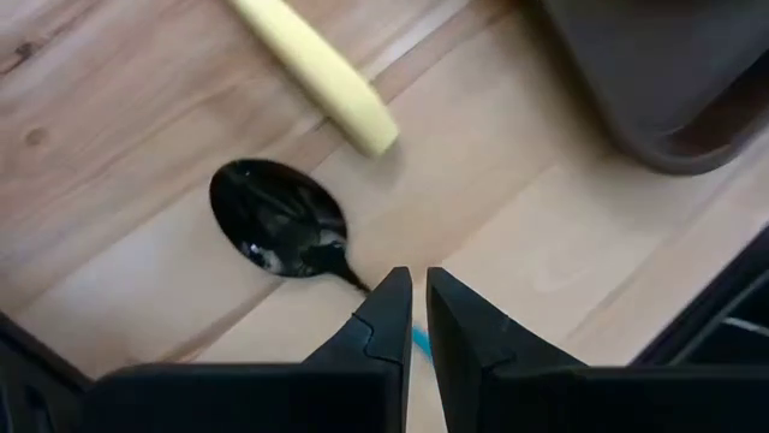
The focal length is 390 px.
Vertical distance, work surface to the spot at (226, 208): 17mm.
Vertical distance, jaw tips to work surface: 75mm.
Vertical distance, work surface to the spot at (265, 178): 16mm.
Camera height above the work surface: 171mm.
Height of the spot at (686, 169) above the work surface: 21mm.
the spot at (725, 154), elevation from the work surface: 23mm.
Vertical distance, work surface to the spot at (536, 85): 0mm.
